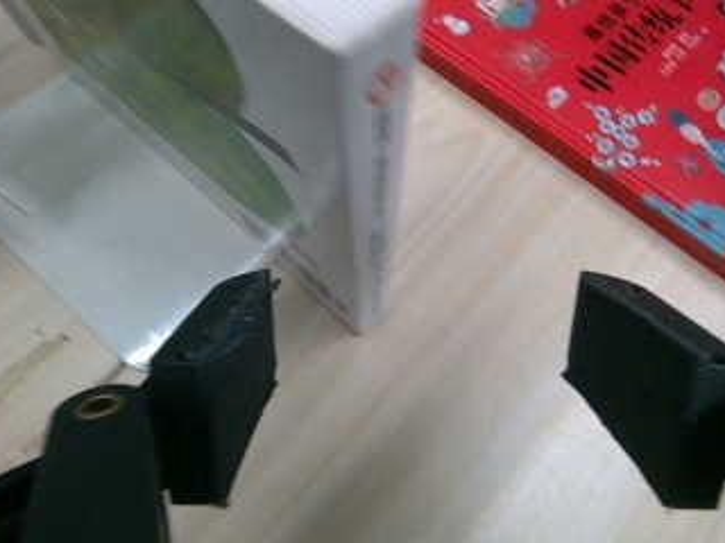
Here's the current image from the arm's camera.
Operator: Can you tell how far the spot at pixel (368, 485) is from the camera?
a: 0.080 metres
b: 0.158 metres
c: 0.057 metres
d: 0.112 metres
Robot: b
Operator: hey which is further back, the spot at pixel (563, 39) or the spot at pixel (694, 494)
a: the spot at pixel (694, 494)
b: the spot at pixel (563, 39)
Robot: b
Operator: which one closer to camera, the spot at pixel (195, 421) or the spot at pixel (130, 200)?
a: the spot at pixel (195, 421)
b: the spot at pixel (130, 200)
Robot: a
Operator: What distance is the spot at pixel (583, 514) from the camera at?
a: 0.154 metres
b: 0.313 metres
Robot: a
